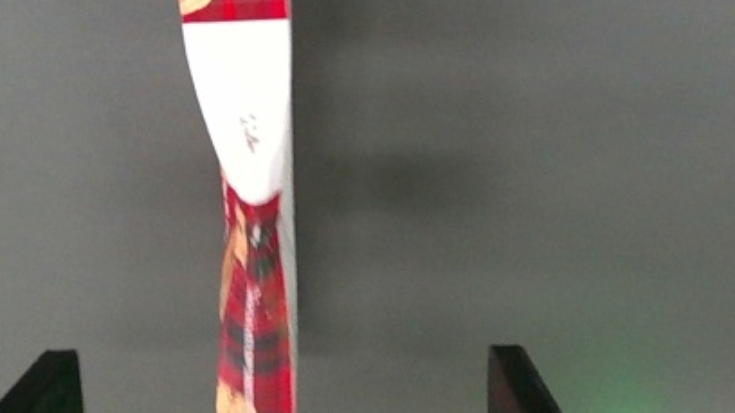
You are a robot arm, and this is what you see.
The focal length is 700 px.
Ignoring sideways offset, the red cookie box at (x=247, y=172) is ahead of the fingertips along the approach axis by 0.122 m.
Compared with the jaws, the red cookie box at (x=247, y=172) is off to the left.
